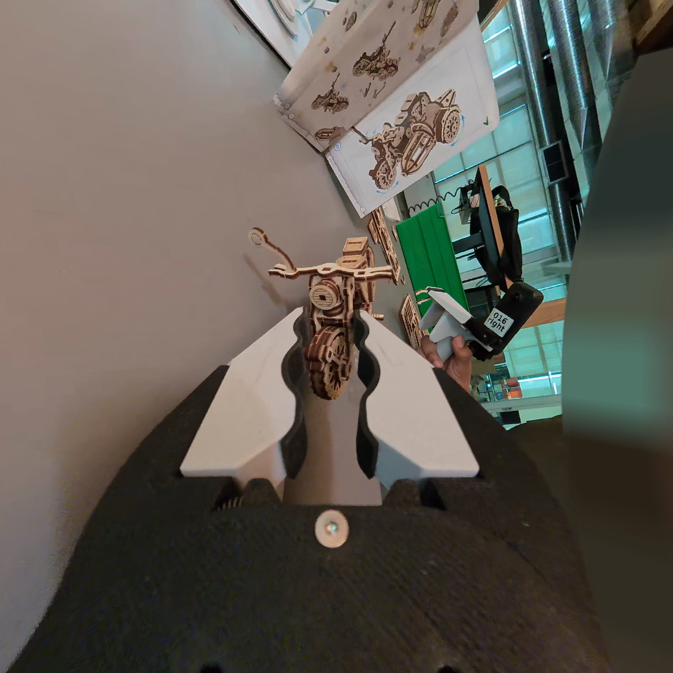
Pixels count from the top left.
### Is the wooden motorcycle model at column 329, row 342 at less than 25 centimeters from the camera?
Yep

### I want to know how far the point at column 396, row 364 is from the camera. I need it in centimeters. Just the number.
9.5

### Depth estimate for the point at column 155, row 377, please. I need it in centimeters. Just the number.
9.7

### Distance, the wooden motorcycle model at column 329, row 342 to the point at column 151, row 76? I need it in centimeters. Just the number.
14.3

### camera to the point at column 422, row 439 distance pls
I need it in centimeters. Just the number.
7.0

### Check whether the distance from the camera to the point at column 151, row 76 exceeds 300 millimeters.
Nope

